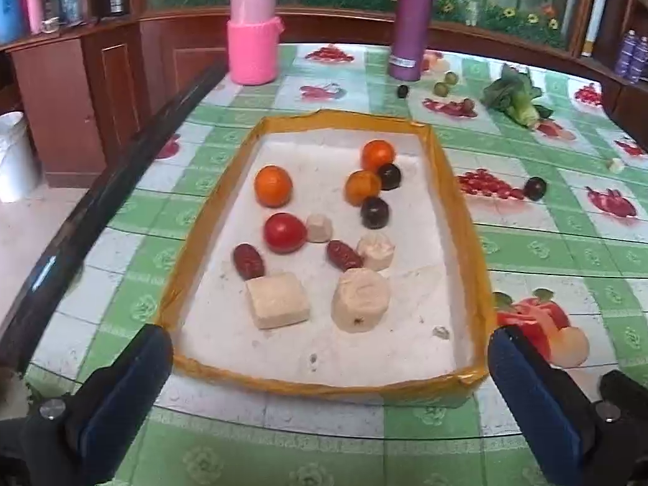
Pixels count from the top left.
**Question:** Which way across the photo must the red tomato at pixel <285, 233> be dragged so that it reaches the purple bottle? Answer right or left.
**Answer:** right

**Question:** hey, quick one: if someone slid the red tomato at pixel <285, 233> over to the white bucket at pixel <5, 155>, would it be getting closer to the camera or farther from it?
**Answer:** farther

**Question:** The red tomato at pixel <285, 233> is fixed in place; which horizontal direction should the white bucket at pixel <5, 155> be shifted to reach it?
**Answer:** right

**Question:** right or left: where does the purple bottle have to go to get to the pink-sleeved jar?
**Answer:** left

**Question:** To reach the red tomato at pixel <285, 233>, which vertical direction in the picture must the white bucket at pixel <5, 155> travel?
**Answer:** down

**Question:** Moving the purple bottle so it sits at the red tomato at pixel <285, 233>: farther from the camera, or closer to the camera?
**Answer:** closer

